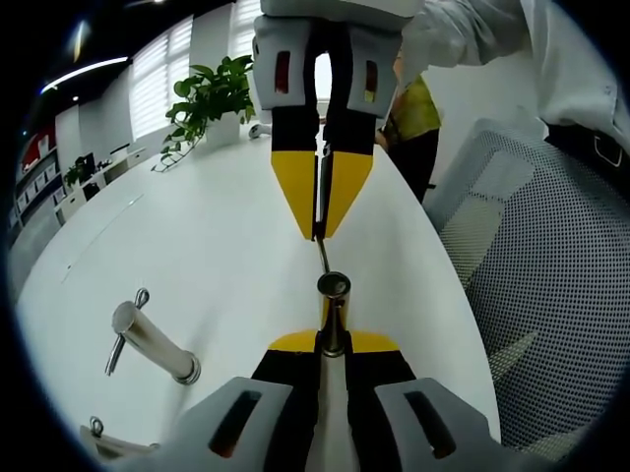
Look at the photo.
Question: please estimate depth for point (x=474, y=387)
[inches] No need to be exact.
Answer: I'd say 3 in.

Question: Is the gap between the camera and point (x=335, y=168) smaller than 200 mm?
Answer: yes

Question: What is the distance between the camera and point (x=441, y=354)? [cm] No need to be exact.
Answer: It's about 11 cm away.

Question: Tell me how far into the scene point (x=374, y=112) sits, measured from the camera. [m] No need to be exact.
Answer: It's 0.09 m away.

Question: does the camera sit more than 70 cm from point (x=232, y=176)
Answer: no

